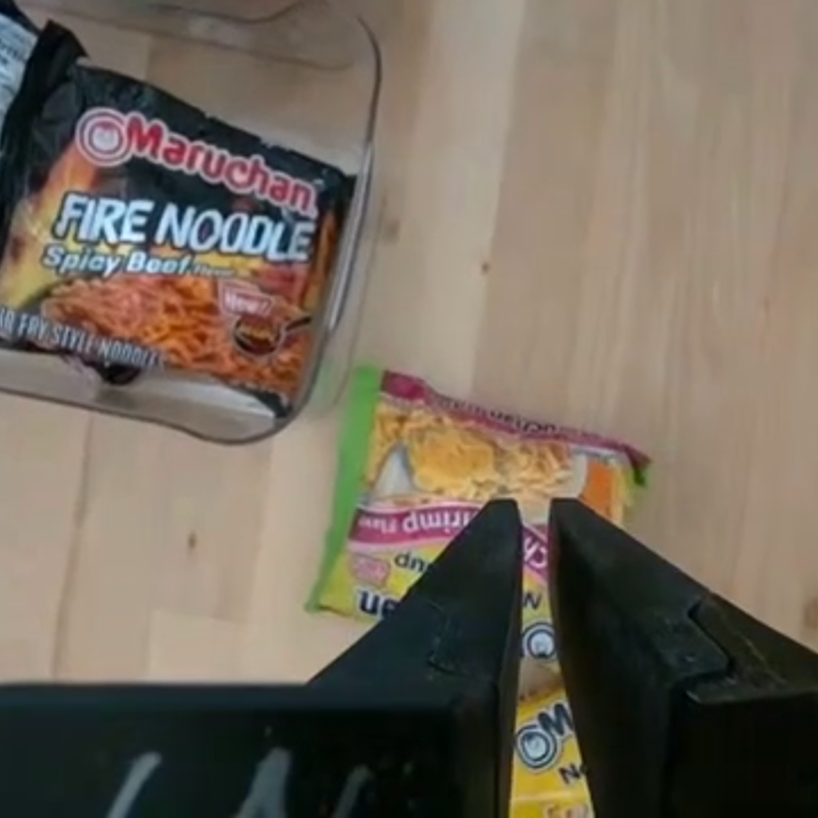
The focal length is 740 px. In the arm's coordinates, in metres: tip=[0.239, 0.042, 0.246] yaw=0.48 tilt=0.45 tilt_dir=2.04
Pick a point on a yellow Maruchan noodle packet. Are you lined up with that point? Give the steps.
Yellow Maruchan noodle packet: pixel (441, 453)
Spot straight below the gripper: (489, 510)
Offset right in the picture ≈ -0.021 m
Offset up in the picture ≈ 0.026 m
Picture right, in the arm's axes = (cos(yaw), sin(yaw)) = (cos(0.48), sin(0.48)) = (0.887, 0.462)
Picture up, in the arm's axes = (-sin(yaw), cos(yaw)) = (-0.462, 0.887)
Move = offset right × picture right + offset up × picture up = -0.021 × (0.887, 0.462) + 0.026 × (-0.462, 0.887) = (-0.031, 0.013) m
Target = tip + move = (0.239, 0.042) + (-0.031, 0.013) = (0.208, 0.055) m
Distance to move = √((-0.031)² + 0.013²) = 0.034 m
Lined up (within 0.02 m)? 0.034 ≥ 0.02, so no
